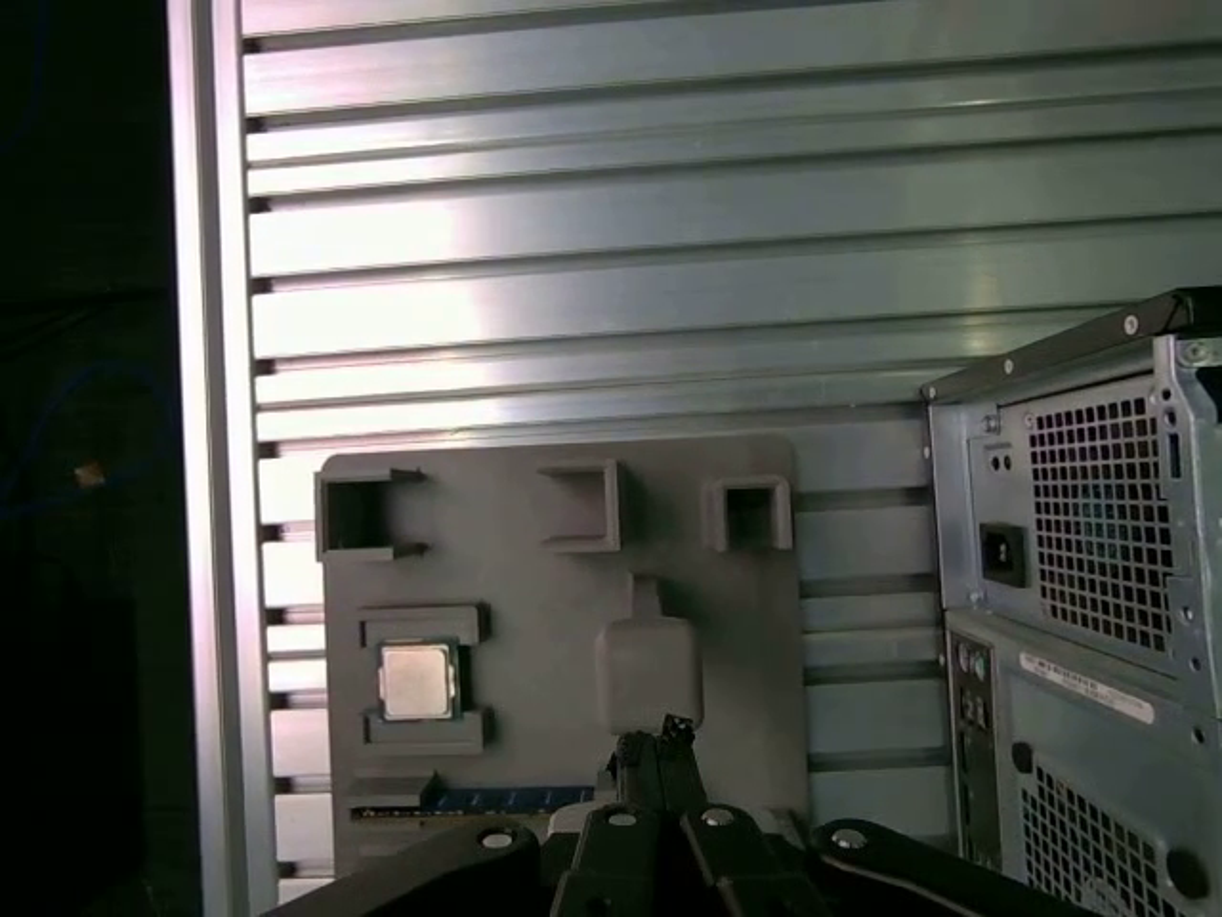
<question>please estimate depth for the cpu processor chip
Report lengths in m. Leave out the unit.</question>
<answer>0.337</answer>
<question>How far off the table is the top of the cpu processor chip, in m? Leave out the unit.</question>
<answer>0.021</answer>
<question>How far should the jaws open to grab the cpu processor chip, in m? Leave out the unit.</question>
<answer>0.034</answer>
